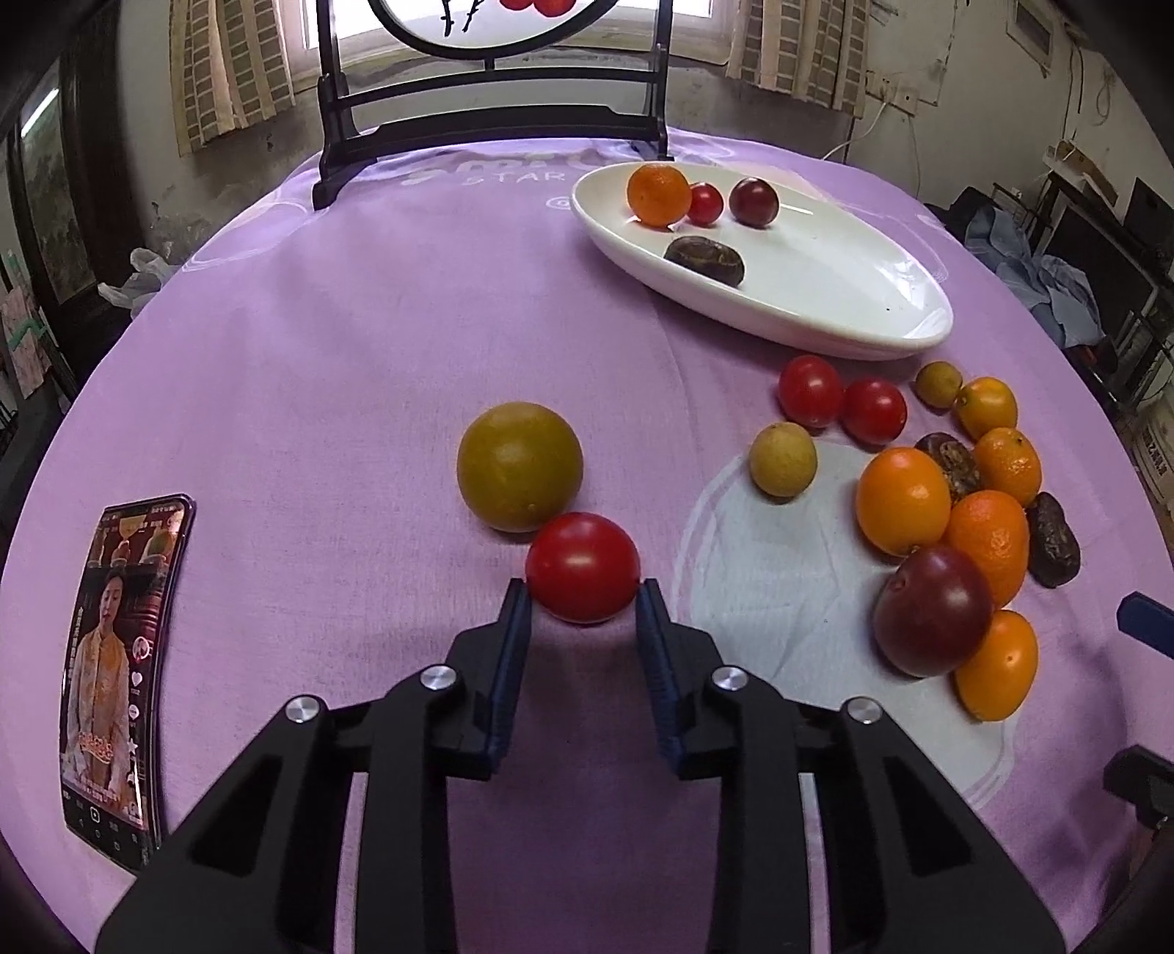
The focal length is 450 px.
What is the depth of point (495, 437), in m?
0.121
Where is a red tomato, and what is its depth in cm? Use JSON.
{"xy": [582, 567], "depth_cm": 10.9}
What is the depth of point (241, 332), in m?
0.198
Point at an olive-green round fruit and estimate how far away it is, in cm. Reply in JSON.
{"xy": [519, 466], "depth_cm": 12.0}
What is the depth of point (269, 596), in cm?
12.1
